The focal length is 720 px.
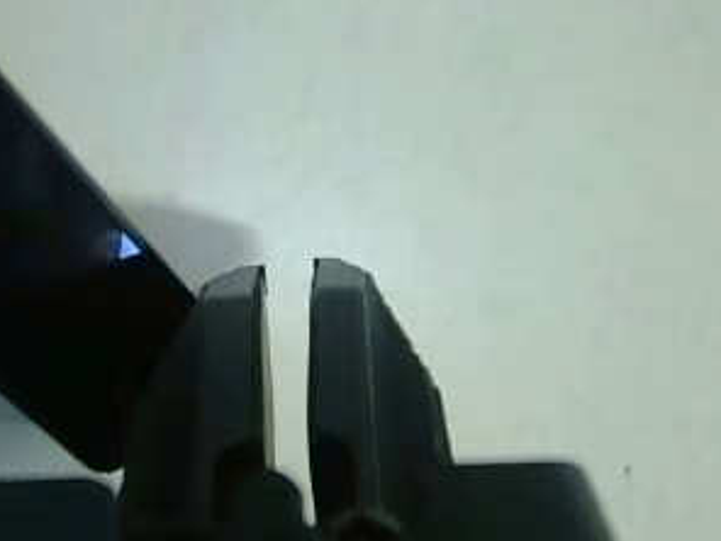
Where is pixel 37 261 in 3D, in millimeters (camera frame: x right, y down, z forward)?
(-45, -1, 97)

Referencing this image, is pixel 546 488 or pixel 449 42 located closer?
pixel 546 488

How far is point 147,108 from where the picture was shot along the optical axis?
0.11 metres

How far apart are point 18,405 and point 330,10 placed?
0.266ft

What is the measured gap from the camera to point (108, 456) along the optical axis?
107 millimetres

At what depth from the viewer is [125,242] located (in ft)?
0.34

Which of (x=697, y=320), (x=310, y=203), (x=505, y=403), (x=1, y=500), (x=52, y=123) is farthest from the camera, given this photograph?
(x=697, y=320)

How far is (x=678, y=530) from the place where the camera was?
214 millimetres

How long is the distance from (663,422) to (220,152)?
0.477ft

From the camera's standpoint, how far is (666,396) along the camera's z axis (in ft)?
0.65

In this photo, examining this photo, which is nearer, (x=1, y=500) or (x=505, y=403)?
(x=1, y=500)

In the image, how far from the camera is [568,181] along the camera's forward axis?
6.44 inches

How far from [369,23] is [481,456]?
0.315ft

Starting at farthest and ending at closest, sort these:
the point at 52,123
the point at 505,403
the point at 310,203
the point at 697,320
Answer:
the point at 697,320 → the point at 505,403 → the point at 310,203 → the point at 52,123

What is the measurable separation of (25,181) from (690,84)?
0.15 meters

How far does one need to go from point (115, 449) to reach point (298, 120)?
0.06 m

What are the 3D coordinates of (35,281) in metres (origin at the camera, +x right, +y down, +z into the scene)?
(-0.045, 0.001, 0.097)

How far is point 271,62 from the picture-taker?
0.395 feet

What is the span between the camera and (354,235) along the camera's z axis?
135 mm

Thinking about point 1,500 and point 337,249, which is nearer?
point 1,500

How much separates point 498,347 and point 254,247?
64 millimetres

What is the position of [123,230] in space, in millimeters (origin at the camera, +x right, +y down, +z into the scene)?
(-35, -6, 103)

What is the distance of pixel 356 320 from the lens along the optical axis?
92 mm
